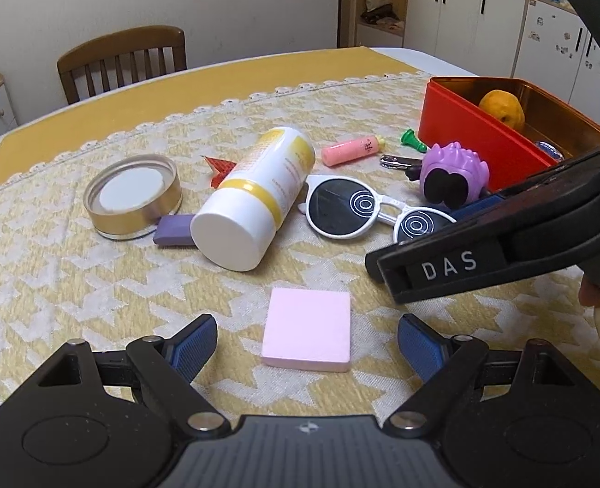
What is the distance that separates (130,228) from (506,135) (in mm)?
281

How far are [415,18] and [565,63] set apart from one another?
4.027 ft

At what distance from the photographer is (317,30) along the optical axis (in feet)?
3.94

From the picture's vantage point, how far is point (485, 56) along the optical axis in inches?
68.87

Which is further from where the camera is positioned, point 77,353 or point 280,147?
point 280,147

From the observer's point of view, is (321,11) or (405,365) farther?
(321,11)

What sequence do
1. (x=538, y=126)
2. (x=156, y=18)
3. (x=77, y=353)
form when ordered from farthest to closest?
(x=156, y=18) → (x=538, y=126) → (x=77, y=353)

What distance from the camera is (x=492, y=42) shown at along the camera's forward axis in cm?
165.1

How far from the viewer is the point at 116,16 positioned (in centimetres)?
81.4

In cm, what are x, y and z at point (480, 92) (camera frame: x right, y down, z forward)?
(20.1, -16.9, 32.0)

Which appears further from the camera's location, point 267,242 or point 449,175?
point 449,175

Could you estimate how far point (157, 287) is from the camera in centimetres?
19.5

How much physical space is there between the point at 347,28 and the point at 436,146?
3.17 meters

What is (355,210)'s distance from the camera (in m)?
0.22

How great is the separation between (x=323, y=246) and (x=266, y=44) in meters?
1.20

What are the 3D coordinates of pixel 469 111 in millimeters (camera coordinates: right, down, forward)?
(140, -108, 245)

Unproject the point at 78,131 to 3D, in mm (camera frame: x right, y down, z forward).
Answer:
(-282, -140, 355)

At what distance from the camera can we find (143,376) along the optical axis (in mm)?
76

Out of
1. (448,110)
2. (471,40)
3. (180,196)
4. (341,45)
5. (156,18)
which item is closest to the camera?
(180,196)

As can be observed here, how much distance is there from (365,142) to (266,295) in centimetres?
16.6

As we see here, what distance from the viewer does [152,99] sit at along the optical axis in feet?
1.33

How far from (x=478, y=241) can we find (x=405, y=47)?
2834 mm

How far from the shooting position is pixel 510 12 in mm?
1428
